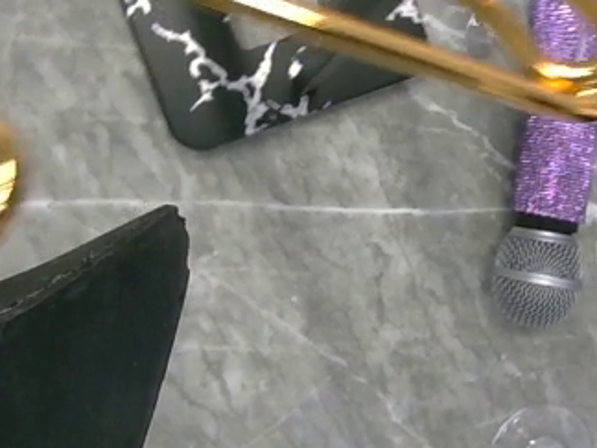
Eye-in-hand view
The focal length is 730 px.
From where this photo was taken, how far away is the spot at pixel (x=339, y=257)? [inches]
15.7 inches
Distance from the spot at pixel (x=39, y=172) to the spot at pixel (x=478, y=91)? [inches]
9.1 inches
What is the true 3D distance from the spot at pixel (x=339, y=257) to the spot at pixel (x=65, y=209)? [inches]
5.5 inches
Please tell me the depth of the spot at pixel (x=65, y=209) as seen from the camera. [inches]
14.8 inches
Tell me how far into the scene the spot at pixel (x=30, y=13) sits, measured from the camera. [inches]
14.2 inches
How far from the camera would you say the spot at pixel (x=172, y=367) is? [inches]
15.5 inches
